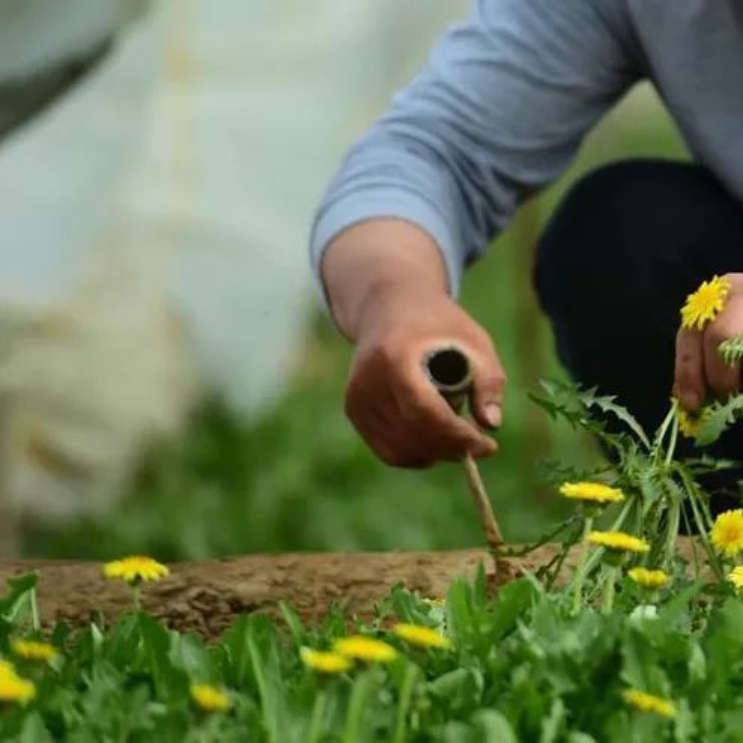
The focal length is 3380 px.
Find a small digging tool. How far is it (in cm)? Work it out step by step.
Pixel: (457, 397)
Edges: (442, 346), (503, 584)
Size in pixels = √((503 − 442)² + (584 − 346)²) = 246 px
Physical size ≈ 16.1 cm
Distance = focal length × physical size / size in pixels = 3380 × 16.1 / 246 = 221.2 cm
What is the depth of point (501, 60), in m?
2.613
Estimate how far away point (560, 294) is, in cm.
274.4
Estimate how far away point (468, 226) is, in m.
2.582
